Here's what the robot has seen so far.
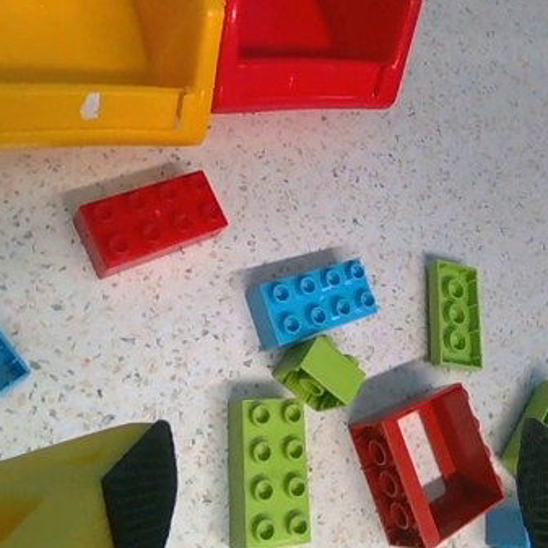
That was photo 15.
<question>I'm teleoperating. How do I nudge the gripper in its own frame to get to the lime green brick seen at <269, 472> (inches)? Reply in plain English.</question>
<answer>To get to the lime green brick seen at <269, 472>: 1.4 inches to the left, 6.1 inches down and 5.3 inches forward.</answer>
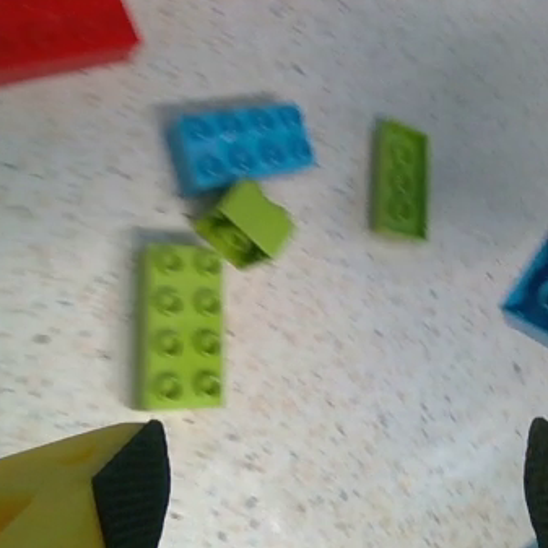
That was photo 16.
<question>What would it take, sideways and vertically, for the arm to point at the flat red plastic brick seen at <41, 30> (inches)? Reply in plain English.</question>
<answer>4.6 inches to the left and 1.2 inches up to line up with the flat red plastic brick seen at <41, 30>.</answer>
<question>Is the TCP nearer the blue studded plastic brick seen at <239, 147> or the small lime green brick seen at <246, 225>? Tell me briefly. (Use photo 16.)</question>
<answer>The small lime green brick sits closer.</answer>
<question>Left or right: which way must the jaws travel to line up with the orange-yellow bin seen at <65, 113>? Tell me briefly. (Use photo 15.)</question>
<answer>My answer: left.</answer>
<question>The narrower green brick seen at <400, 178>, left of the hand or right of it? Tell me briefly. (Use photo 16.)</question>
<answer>Looks like right.</answer>
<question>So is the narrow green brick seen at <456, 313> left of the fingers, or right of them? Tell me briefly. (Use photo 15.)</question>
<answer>Easy: right.</answer>
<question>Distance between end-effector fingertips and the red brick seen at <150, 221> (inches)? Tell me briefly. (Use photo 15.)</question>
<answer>8.7 inches.</answer>
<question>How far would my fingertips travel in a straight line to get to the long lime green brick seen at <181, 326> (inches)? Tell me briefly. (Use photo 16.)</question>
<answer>6.5 inches in a straight line.</answer>
